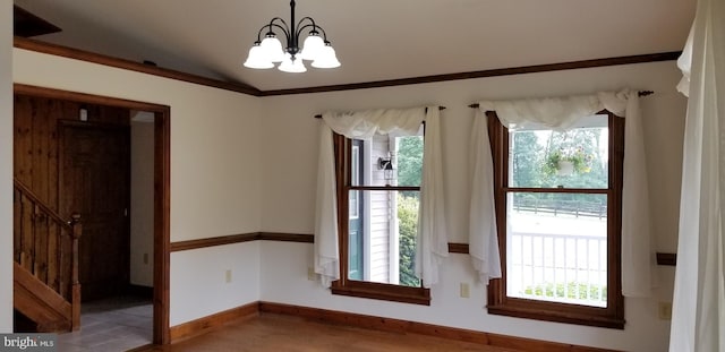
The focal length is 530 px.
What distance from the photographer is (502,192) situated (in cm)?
415

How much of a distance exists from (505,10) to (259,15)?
5.56ft

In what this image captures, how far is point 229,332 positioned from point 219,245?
0.77 meters

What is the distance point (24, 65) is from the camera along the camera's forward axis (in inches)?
130

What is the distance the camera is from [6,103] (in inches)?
53.2

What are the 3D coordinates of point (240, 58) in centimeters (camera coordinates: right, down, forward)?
(-104, -100, 448)

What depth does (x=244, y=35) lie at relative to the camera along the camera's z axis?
4.07 meters

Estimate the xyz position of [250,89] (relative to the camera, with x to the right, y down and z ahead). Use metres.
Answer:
(-1.08, -0.83, 5.09)

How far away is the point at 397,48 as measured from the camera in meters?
4.02

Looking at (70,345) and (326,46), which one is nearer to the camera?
(326,46)

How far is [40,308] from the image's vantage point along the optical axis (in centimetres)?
436

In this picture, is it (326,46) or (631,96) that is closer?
(326,46)

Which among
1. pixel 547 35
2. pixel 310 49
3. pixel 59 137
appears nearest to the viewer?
pixel 310 49

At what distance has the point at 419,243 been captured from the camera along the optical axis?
4328 millimetres

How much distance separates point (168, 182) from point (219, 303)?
1239mm

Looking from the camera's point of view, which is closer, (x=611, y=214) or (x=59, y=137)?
(x=611, y=214)

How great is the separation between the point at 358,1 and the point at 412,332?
271cm

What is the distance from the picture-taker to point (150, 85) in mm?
4137

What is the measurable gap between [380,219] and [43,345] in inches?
113

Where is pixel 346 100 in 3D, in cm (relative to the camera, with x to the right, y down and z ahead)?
(-15, -70, 483)

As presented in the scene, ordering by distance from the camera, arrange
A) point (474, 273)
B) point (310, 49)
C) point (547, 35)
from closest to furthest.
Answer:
1. point (310, 49)
2. point (547, 35)
3. point (474, 273)

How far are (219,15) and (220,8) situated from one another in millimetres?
113

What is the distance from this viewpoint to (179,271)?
14.3 feet
